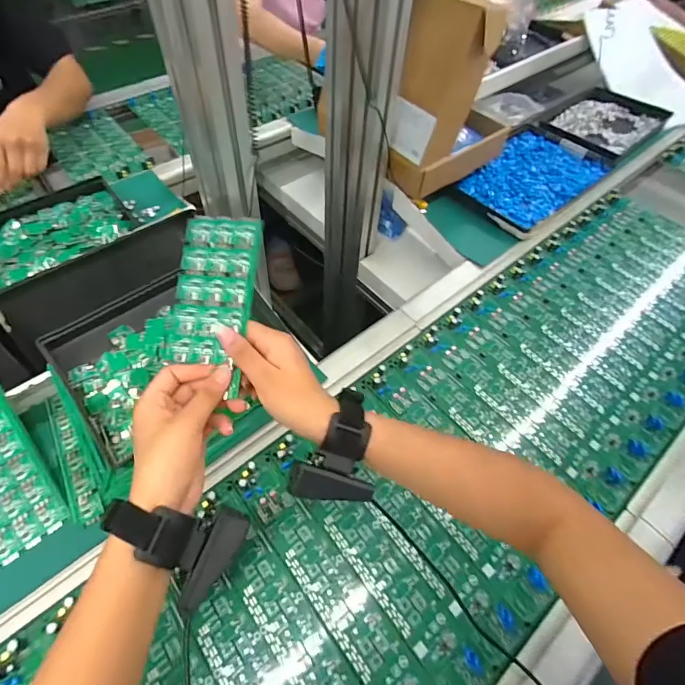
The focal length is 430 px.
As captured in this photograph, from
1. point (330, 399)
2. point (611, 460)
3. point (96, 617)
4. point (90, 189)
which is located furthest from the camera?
point (90, 189)

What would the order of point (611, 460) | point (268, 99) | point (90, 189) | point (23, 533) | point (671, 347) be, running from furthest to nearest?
point (268, 99) > point (90, 189) > point (671, 347) > point (611, 460) > point (23, 533)

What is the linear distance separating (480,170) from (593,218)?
20.5 cm

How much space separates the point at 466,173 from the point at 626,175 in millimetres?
338

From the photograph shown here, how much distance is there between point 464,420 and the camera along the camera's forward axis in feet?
1.715

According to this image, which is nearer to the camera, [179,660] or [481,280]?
[179,660]

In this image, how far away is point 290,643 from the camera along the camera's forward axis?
398 mm

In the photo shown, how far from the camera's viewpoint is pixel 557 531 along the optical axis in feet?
1.055

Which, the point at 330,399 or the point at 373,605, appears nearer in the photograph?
the point at 330,399

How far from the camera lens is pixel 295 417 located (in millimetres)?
349

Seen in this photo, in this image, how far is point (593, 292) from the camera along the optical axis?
0.647 meters

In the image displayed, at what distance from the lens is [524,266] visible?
0.658m

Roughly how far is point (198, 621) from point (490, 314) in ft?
1.624

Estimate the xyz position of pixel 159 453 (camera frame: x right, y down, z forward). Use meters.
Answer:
(-0.135, 0.080, 0.315)

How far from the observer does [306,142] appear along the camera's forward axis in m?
0.866

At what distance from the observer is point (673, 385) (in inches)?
21.88

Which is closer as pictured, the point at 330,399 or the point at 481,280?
the point at 330,399

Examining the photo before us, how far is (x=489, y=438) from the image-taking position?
509mm

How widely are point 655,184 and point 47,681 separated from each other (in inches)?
49.02

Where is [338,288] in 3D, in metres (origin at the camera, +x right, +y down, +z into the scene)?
(-0.011, -0.127, 0.973)

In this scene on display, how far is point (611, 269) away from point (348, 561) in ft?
1.877

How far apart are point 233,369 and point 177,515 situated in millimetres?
114

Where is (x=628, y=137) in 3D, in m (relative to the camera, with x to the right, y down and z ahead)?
(0.576, -0.416, 0.858)
